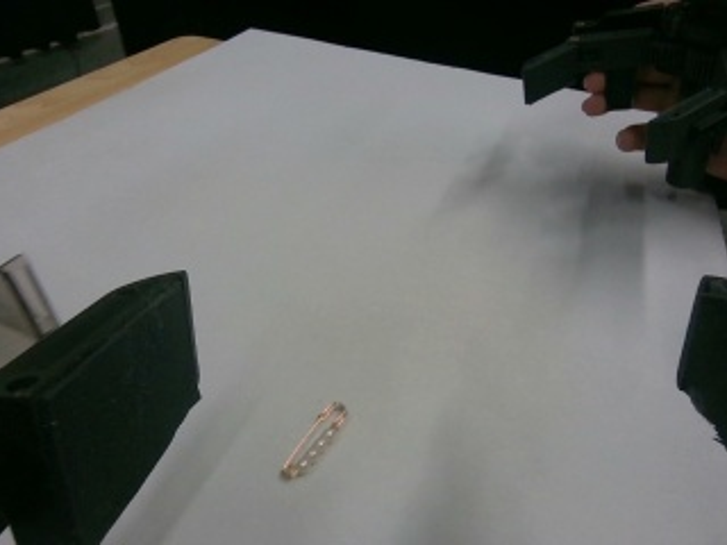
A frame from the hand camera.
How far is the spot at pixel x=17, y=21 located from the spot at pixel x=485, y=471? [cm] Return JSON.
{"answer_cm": 240.5}
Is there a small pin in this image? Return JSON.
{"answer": true}
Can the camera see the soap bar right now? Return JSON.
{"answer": false}
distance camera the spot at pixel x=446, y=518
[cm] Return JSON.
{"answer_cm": 18.4}
